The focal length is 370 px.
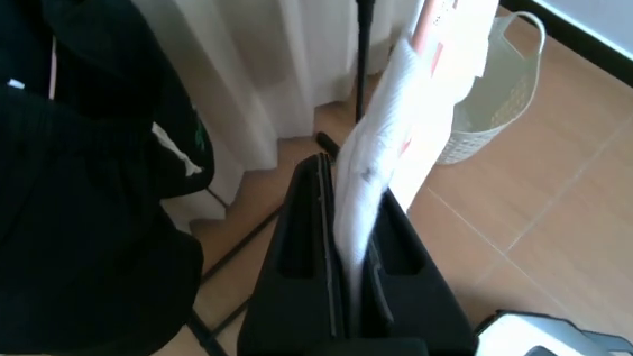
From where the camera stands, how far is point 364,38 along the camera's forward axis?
0.646m

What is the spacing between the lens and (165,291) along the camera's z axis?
0.473 m

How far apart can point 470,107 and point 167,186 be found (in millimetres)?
1178

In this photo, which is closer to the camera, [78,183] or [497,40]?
[78,183]

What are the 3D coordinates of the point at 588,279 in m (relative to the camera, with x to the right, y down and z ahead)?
(0.837, 0.312, 1.128)

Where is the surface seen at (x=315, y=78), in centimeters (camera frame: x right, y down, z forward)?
(-0.4, -33.8, 123.2)

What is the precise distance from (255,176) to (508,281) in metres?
0.920

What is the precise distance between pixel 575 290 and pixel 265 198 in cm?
103.3

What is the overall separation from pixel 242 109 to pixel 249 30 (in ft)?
0.664

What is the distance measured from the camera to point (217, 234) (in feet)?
4.192

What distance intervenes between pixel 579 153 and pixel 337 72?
892 millimetres

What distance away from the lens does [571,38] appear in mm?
1439

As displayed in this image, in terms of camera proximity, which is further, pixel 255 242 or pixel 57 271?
pixel 255 242

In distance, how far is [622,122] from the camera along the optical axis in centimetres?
130.7

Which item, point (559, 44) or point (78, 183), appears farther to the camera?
point (559, 44)

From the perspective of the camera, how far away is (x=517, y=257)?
3.863ft

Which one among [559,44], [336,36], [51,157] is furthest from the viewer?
[559,44]

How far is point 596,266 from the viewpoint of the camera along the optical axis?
3.732 ft

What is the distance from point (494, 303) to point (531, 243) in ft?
0.776

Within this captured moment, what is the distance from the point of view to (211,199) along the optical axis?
3.827ft

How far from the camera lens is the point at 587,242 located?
1169 mm

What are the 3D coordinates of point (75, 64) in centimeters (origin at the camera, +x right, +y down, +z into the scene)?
(-22.9, -10.8, 33.9)

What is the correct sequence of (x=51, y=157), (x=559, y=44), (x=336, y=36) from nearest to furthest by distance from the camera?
(x=51, y=157)
(x=336, y=36)
(x=559, y=44)
